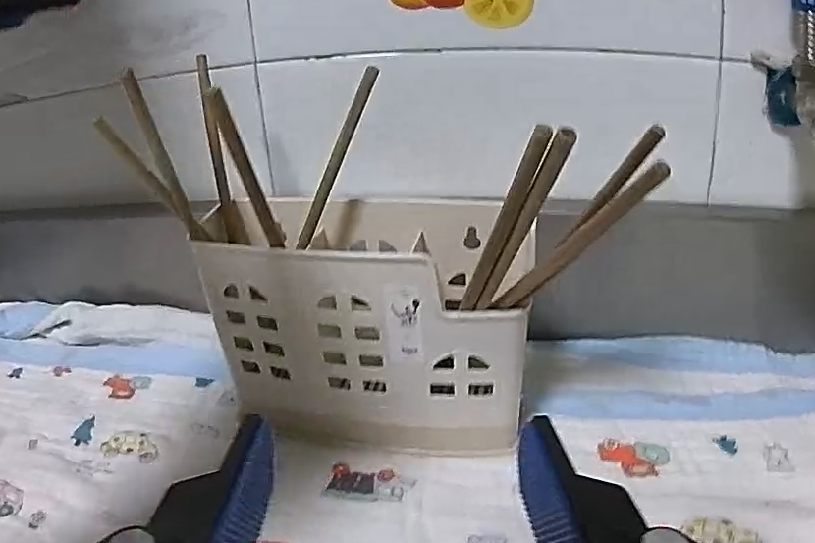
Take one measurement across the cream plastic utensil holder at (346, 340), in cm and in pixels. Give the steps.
Physical size ≈ 14.9 cm
Edges: (357, 442), (360, 201)
Apparent size = √((360 - 357)² + (442 - 201)²) = 241 px
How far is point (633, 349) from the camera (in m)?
0.43
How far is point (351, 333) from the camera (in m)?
0.33
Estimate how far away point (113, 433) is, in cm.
39.6
